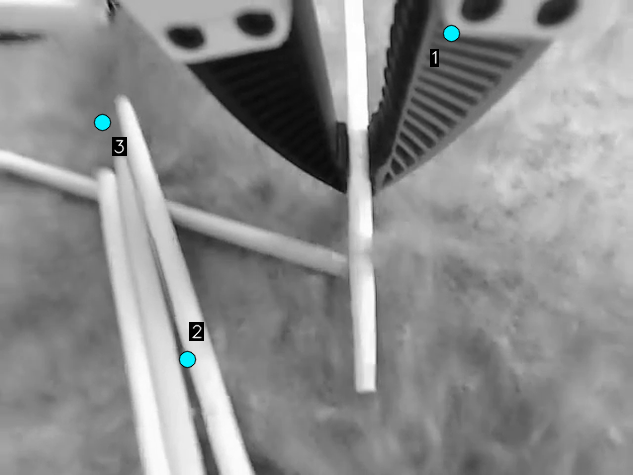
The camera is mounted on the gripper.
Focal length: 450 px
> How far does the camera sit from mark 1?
7.8 cm
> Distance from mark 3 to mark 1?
13.0 cm
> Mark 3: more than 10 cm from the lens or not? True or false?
True
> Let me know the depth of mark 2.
11.6 cm
